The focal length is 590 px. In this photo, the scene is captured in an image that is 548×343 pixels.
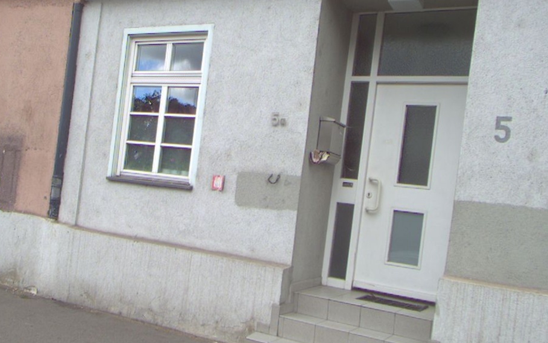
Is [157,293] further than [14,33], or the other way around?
[14,33]

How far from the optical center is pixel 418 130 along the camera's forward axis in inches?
300

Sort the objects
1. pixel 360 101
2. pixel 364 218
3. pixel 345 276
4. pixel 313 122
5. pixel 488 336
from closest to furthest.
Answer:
1. pixel 488 336
2. pixel 313 122
3. pixel 364 218
4. pixel 345 276
5. pixel 360 101

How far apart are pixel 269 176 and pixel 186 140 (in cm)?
136

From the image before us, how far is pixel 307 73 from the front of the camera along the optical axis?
5.77 m

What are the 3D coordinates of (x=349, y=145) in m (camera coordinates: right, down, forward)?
(0.79, -0.26, 6.55)

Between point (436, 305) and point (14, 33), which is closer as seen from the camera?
point (436, 305)

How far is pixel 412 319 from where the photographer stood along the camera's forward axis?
17.3ft

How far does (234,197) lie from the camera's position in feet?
19.8

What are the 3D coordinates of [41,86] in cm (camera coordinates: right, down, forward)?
(-286, -102, 712)

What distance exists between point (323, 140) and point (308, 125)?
0.31m

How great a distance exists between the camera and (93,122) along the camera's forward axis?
689 cm

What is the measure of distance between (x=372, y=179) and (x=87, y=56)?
11.7 feet

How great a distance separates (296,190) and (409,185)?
125 cm

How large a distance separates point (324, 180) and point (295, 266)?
0.98 meters

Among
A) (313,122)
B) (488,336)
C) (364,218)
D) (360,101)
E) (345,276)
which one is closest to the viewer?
(488,336)

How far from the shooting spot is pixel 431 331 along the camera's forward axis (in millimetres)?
5192

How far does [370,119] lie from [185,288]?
329 cm

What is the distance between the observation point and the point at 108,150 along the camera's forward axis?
675 cm

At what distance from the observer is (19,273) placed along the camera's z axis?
693cm

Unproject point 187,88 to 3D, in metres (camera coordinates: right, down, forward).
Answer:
(-0.96, -0.87, 6.49)

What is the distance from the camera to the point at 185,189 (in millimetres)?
6245

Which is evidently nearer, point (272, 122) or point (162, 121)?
point (272, 122)
